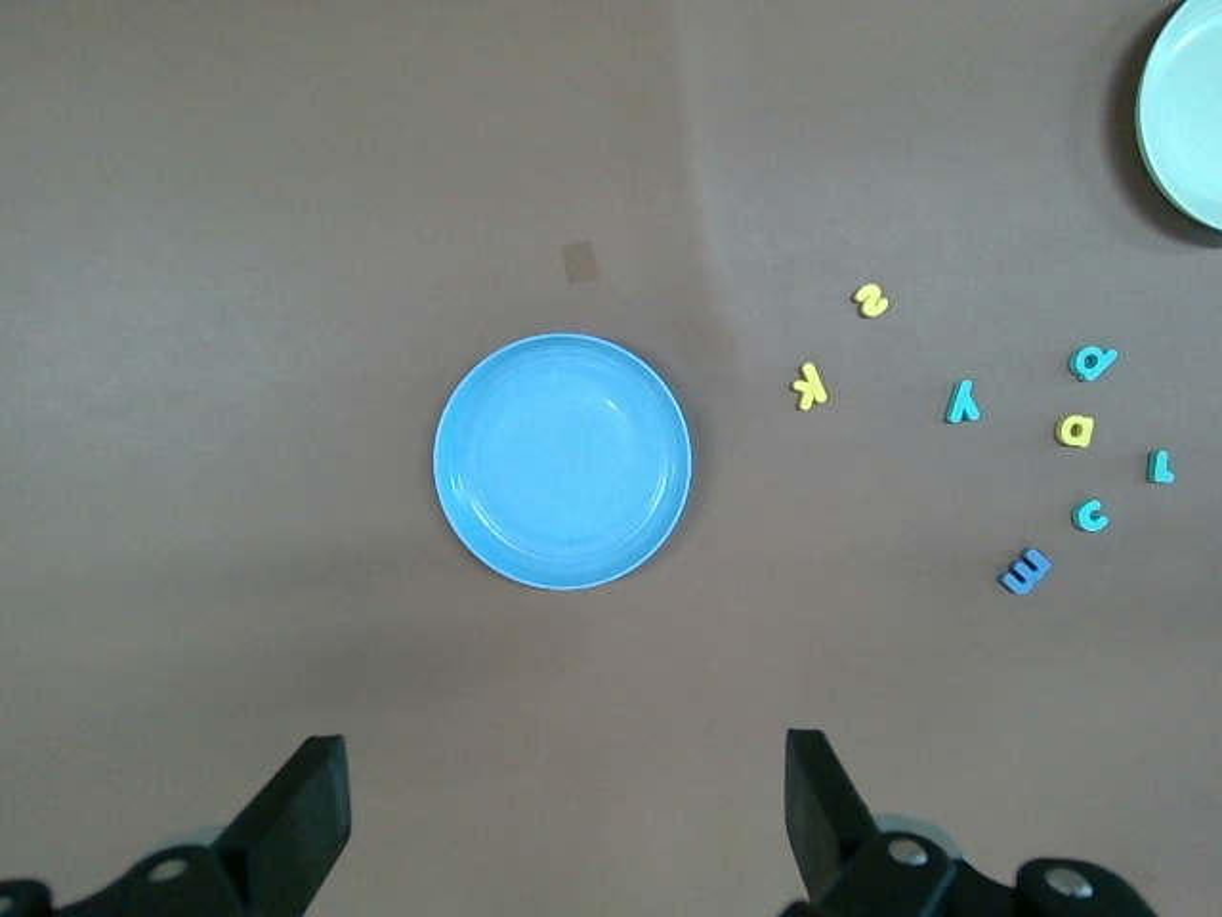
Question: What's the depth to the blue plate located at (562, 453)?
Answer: 23.2 in.

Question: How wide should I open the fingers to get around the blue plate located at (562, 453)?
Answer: 7.8 in.

